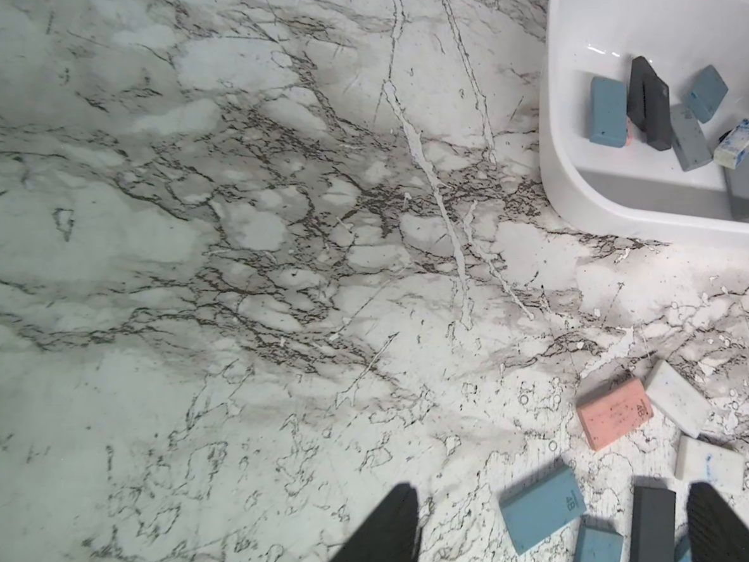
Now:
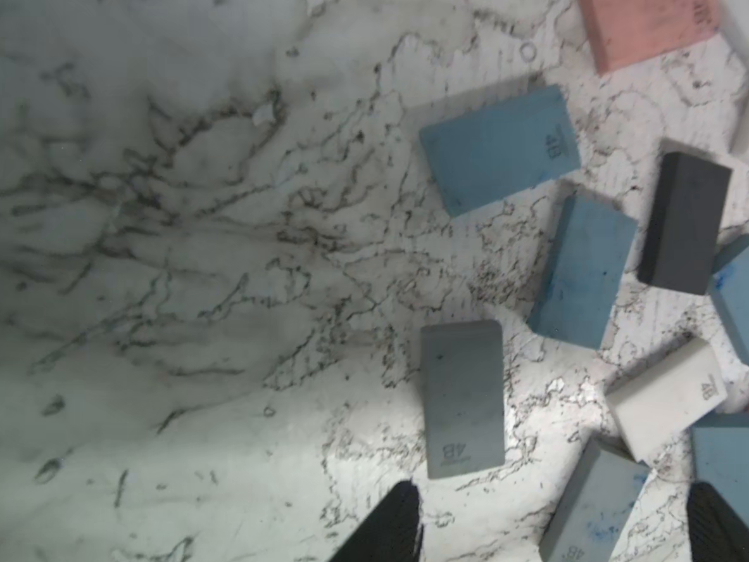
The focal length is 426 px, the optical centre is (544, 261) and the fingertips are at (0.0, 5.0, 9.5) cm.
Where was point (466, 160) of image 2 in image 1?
[525, 520]
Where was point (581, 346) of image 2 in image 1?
out of view
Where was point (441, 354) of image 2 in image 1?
out of view
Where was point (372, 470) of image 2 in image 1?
out of view
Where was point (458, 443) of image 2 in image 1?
out of view
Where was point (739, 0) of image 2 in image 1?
[661, 397]
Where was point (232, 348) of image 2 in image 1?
out of view
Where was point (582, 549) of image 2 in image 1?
out of view
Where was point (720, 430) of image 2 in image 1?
out of view
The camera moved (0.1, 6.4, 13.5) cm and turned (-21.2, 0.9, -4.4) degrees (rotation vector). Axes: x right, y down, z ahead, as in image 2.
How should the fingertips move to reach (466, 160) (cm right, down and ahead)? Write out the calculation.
Same point in image 1: (525, 520)
Lens distortion: small, but non-square pixels can throw off triangulation
Depth ≈ 12.0 cm
Right of the camera = (x - centre x) · depth / focal length = (466 - 544) · 12.0 / 426 = -2.2 cm
Down from the camera = (y - centre y) · depth / focal length = (160 - 261) · 12.0 / 426 = -2.8 cm
Offset = (right, down, depth) - fingertips = (-2.2, -2.8, 12.0) - (0.0, 5.0, 9.5) = (-2.2, -7.8, 2.5) cm
If I closed now, would that point be between the fingertips? no
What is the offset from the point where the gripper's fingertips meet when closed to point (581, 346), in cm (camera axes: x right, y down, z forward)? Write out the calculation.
Same point in image 1: out of view, so can't triangulate
Depth ≈ 13.9 cm
Right of the camera ≈ 1.2 cm
Down from the camera ≈ 2.6 cm
Offset = (right, down, depth) - fingertips = (1.2, 2.6, 13.9) - (0.0, 5.0, 9.5) = (1.2, -2.4, 4.4) cm
If I closed now, would that point be between the fingertips? no
